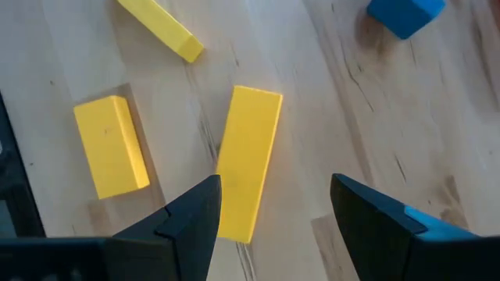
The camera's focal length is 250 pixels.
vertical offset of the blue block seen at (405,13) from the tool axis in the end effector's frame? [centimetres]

7.2 up

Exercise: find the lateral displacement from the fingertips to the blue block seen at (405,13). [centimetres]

6.6 right

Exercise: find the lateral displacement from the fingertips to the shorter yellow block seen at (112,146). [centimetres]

9.9 left

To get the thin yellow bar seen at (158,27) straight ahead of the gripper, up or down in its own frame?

up

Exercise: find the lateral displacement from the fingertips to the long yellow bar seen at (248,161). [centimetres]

1.4 left

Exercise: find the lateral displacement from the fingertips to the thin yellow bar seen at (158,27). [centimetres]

6.5 left

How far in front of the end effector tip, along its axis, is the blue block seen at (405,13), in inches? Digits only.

1.8

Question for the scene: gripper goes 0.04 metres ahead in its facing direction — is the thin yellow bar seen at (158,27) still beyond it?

yes

